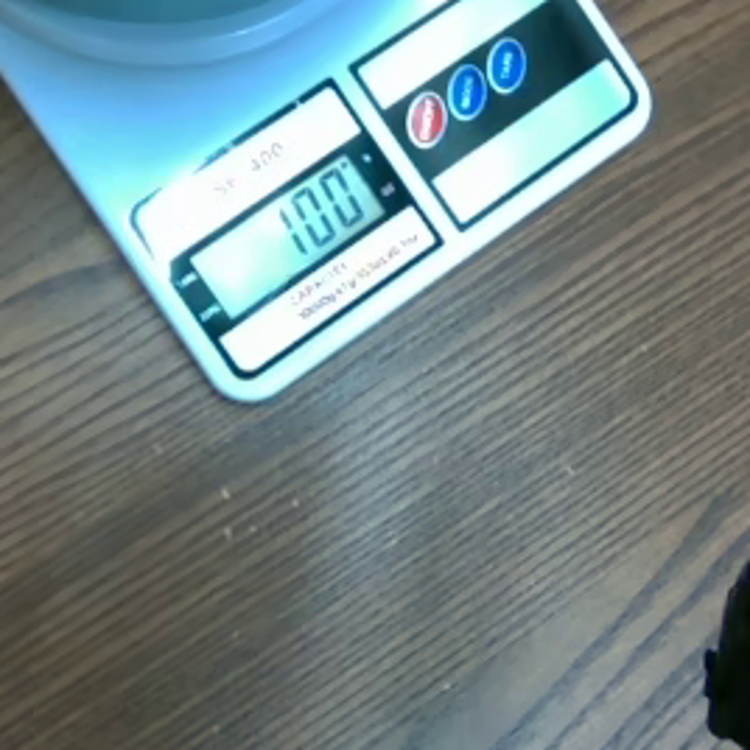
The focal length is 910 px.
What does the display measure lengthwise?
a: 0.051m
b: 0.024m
a

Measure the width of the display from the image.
0.020m.

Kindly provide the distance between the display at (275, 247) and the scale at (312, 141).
0.031m.

